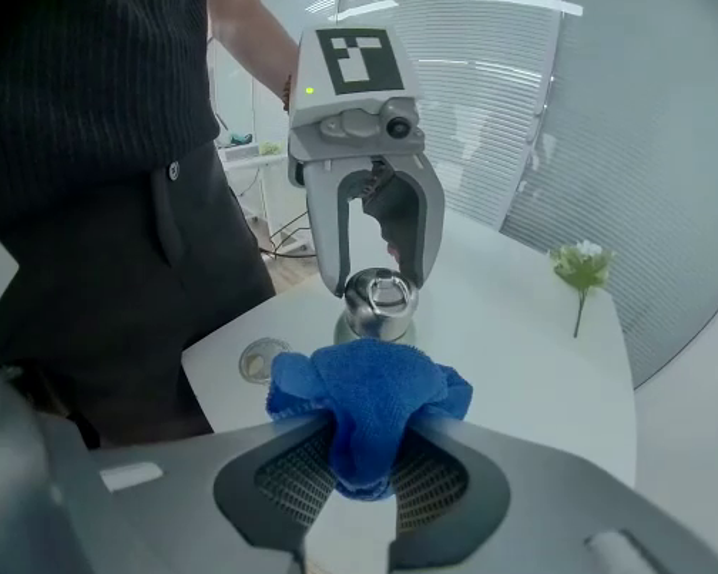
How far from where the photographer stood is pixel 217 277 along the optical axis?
10.22 inches

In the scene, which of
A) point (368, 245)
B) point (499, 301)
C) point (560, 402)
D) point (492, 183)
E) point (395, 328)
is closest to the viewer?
point (395, 328)

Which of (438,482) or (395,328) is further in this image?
(395,328)

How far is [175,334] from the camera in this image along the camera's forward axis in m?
0.215

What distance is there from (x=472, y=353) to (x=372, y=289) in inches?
7.93

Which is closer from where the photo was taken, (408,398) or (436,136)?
(408,398)

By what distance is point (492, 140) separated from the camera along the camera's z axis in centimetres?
66.7

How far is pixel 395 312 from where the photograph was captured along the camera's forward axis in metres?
0.138

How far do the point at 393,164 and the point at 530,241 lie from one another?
0.878 m

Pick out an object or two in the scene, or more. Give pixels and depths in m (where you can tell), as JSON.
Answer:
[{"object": "bottle", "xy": [376, 306], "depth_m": 0.137}, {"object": "white flower", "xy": [580, 272]}, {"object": "bunched blue cloth", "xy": [366, 403], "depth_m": 0.074}]

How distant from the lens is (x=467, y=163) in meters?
0.773

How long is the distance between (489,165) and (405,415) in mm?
974

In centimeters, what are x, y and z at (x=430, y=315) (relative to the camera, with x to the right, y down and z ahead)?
(10.8, 4.2, 31.0)

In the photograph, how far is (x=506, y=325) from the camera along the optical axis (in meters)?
0.294

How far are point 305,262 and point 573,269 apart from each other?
1475mm

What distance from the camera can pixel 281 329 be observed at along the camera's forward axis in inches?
10.84

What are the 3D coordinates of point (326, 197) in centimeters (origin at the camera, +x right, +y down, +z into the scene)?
(-2.2, -6.2, 14.4)

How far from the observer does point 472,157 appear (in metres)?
0.751
